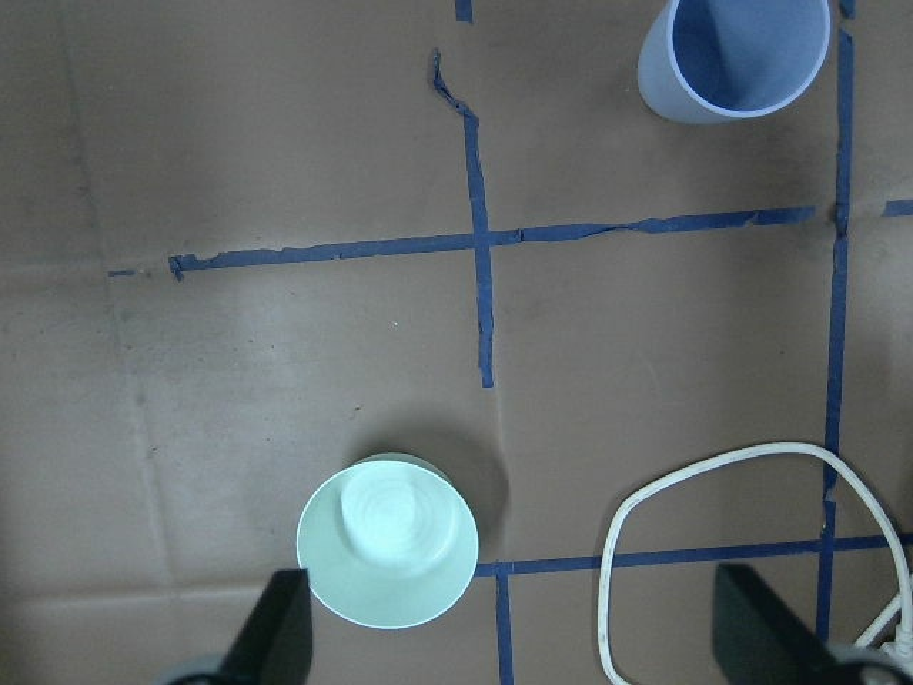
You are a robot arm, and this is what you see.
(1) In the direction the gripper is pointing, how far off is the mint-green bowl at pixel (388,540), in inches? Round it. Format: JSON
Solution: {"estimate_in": 12}
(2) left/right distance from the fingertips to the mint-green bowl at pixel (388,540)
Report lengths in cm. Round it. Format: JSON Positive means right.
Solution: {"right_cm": -6}
